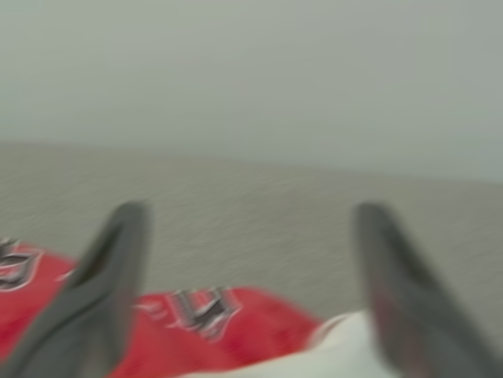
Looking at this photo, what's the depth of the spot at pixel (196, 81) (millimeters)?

613

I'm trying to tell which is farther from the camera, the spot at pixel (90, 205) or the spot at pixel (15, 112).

spot at pixel (15, 112)

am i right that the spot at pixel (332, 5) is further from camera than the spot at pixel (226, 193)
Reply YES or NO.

YES

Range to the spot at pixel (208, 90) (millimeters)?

616

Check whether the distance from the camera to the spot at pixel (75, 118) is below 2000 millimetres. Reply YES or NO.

YES

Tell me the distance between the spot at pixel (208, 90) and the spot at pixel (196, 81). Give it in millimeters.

17

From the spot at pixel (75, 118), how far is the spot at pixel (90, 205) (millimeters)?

344

